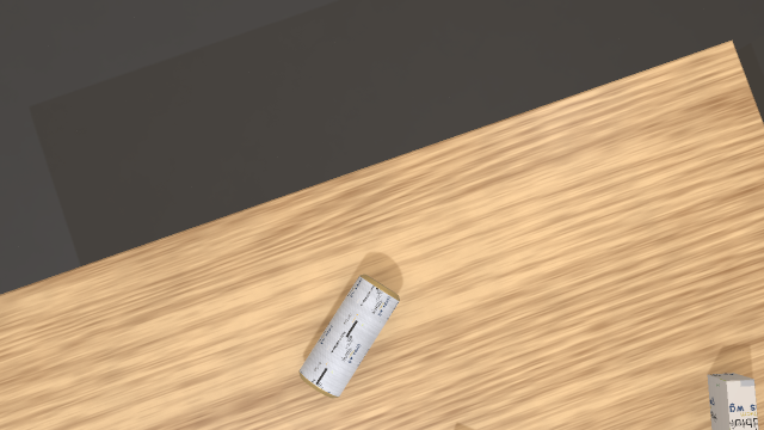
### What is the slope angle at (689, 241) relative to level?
~0 degrees

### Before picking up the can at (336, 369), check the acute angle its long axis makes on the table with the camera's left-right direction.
~58 degrees

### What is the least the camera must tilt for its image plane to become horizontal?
~3 degrees

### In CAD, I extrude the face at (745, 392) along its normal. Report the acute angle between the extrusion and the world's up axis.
~0 degrees

